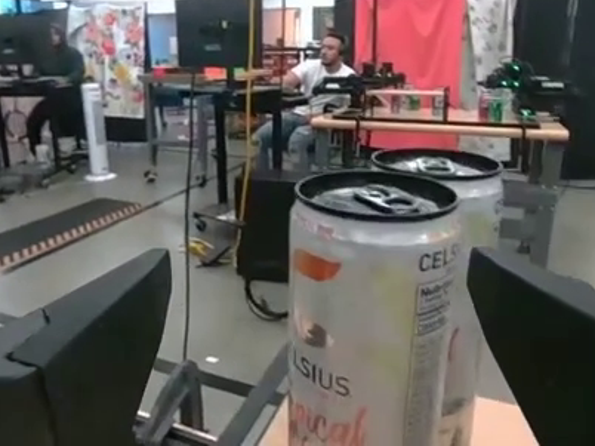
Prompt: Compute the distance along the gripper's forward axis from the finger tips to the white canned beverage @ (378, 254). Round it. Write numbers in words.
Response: three centimetres

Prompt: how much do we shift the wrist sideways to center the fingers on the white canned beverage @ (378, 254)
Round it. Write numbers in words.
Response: right by two centimetres

